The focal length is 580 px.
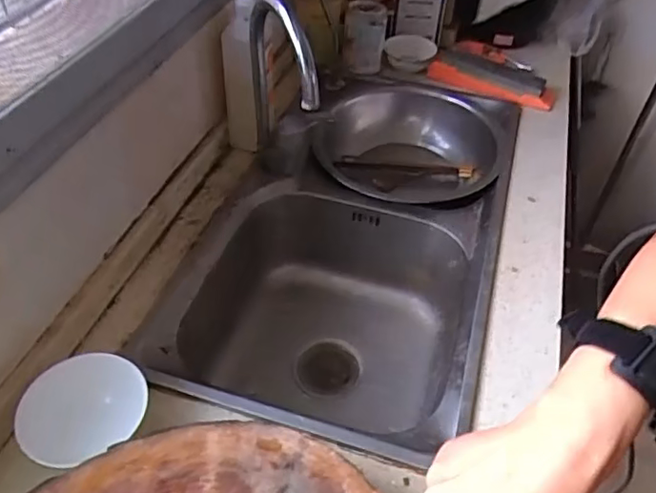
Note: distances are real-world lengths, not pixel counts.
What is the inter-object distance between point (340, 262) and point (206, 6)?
44.1 cm

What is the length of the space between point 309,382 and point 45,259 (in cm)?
43.7

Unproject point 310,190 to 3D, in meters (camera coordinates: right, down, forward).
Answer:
(-0.028, -0.089, 0.928)

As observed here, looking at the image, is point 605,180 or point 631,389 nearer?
point 631,389

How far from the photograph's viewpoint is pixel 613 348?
0.329 meters

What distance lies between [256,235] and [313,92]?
303 millimetres

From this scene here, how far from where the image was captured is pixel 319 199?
93.4cm

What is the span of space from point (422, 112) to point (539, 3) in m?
0.362

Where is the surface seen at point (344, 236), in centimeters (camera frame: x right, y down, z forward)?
(2.7, -1.6, 95.3)

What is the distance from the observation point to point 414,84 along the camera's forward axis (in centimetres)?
116.4

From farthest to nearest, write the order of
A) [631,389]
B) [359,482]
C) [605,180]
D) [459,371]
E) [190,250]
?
[605,180]
[190,250]
[459,371]
[359,482]
[631,389]

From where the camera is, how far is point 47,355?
0.640m

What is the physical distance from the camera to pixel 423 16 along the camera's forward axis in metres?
1.227

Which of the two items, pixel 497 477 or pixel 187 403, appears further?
pixel 187 403

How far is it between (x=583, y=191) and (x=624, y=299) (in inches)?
51.41

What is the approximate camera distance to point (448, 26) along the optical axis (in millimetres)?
1249

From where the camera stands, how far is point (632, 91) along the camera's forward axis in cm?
143.8

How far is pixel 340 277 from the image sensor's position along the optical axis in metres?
1.004

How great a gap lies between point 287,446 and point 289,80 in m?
0.741

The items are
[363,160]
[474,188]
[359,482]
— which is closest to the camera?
[359,482]

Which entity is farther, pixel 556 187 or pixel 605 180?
pixel 605 180

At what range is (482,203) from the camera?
911 mm

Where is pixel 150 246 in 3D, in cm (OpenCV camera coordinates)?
(-24.5, 0.0, 80.1)
